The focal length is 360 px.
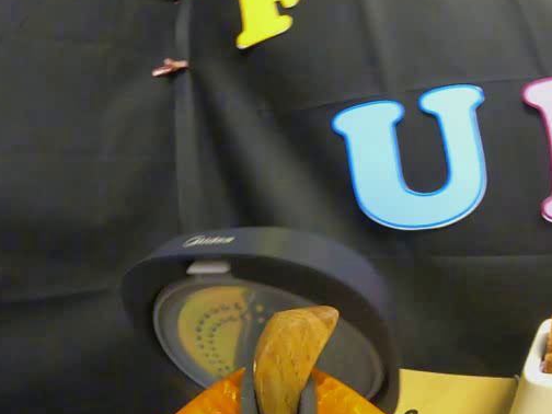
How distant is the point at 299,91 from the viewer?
0.803 m

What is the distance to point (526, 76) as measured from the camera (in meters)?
0.514

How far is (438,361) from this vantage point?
64.4 cm

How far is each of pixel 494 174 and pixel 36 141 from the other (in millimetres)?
1090

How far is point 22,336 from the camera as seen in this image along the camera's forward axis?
2.356 feet

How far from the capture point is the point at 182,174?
2.967 feet

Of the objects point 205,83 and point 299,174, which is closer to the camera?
point 299,174

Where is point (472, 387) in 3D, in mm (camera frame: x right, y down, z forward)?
(363, 374, 490)

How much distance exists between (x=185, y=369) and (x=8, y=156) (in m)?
0.814

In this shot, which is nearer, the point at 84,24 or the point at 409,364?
the point at 409,364

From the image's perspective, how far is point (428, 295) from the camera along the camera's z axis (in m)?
0.662

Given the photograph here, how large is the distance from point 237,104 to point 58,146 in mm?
506

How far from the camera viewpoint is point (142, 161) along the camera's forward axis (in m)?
0.871

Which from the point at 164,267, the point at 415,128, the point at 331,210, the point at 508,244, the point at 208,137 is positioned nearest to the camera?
the point at 164,267

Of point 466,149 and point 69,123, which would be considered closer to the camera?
point 466,149

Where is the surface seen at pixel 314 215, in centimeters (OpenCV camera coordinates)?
(8.8, 2.1, 78.5)

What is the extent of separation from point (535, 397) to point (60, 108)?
3.966ft

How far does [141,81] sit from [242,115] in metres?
0.351

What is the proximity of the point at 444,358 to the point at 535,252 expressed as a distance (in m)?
0.324

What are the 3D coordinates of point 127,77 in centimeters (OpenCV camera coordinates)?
(-43.6, -43.5, 90.2)

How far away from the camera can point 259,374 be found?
116 mm

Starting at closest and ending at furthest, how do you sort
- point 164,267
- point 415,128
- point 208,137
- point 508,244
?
1. point 164,267
2. point 508,244
3. point 415,128
4. point 208,137

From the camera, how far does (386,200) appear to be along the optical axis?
2.304 feet
